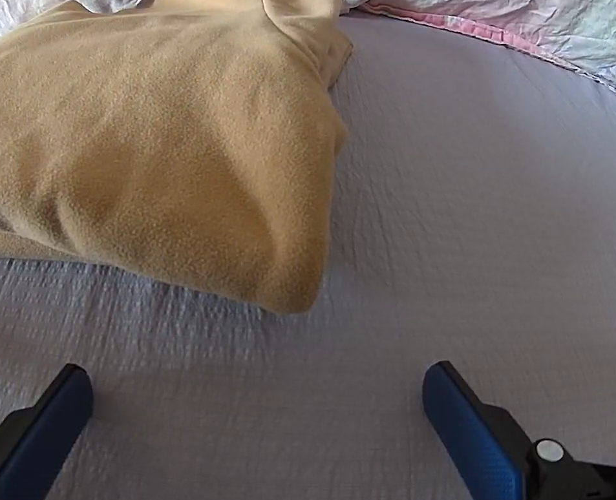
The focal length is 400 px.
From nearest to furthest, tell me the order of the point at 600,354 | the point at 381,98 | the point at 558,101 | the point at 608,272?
the point at 600,354 → the point at 608,272 → the point at 381,98 → the point at 558,101

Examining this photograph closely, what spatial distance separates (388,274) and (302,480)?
7.4 centimetres

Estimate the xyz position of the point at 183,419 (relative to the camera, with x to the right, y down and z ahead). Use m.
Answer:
(-0.032, 0.045, 0.096)

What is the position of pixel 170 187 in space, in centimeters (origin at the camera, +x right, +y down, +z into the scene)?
(-3.7, -1.7, 10.3)

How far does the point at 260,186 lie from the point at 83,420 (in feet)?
0.27

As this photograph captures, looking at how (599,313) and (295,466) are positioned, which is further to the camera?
(599,313)

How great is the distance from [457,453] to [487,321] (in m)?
0.06

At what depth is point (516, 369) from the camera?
0.12 metres

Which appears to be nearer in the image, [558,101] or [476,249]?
[476,249]

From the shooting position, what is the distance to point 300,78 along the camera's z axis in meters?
0.13

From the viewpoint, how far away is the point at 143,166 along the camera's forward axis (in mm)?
105

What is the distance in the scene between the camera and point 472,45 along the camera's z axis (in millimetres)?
311

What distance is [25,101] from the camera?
0.374 ft

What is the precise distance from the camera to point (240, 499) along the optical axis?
0.09m

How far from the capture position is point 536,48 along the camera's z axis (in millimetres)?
323

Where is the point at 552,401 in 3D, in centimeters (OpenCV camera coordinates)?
(8.6, 5.1, 11.2)

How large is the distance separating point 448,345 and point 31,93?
175 millimetres

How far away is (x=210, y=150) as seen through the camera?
4.39 inches

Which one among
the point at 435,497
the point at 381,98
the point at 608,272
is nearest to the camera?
the point at 435,497

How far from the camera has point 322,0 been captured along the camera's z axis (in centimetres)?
20.7

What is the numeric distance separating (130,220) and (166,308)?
0.108ft

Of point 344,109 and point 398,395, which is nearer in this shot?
point 398,395

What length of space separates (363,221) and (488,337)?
0.06 metres
